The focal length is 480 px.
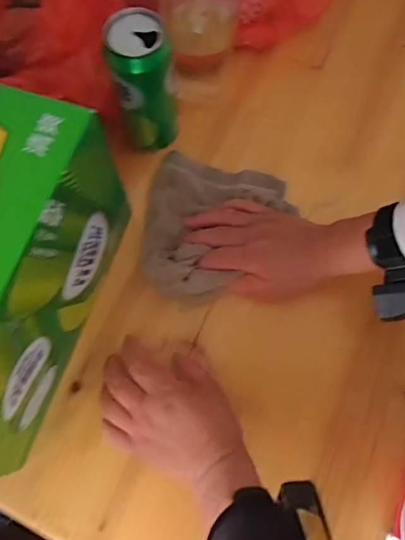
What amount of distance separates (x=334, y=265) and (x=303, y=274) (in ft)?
0.103

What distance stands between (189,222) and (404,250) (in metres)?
0.218

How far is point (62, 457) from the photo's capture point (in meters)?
0.479

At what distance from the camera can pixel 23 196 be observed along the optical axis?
321 millimetres

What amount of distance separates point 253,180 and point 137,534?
36.6cm

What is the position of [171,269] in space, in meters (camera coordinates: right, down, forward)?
(-0.031, -0.001, 0.481)

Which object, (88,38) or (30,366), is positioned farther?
(88,38)

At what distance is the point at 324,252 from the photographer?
46.6cm

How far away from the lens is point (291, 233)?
0.486m

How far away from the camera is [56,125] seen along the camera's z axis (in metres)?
0.336

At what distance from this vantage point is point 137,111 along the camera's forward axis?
1.548 ft

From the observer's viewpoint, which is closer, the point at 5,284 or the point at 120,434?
the point at 5,284

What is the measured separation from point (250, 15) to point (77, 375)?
453 millimetres

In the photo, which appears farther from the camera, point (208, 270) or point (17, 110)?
point (208, 270)

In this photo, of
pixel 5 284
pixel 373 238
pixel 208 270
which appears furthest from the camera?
pixel 208 270

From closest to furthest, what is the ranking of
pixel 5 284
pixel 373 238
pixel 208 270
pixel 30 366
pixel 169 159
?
pixel 5 284
pixel 30 366
pixel 373 238
pixel 208 270
pixel 169 159

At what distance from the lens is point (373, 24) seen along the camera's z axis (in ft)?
1.925

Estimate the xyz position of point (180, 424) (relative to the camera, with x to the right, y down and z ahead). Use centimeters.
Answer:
(-1.8, 12.4, 40.8)

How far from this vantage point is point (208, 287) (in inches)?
19.22

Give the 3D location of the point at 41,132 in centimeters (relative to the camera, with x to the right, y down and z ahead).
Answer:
(-11.5, -9.9, 33.4)

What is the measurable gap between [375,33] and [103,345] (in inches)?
20.02

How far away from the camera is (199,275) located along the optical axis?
0.488m

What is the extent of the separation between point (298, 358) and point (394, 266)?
0.449 ft
